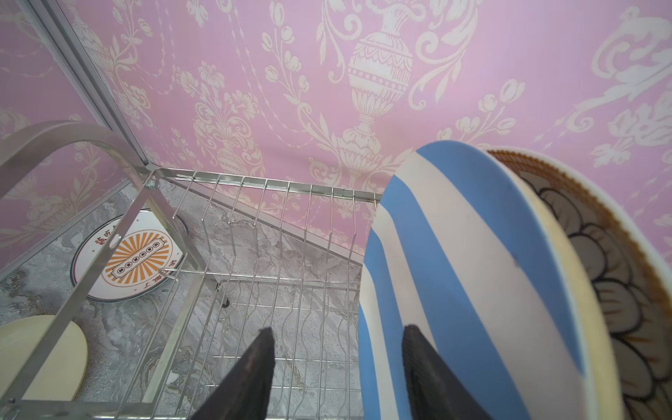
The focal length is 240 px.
side shift to align with the dish rack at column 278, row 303 - Left 4.9 in.
the dish rack depth along approach from fingertips - 11.5 in.
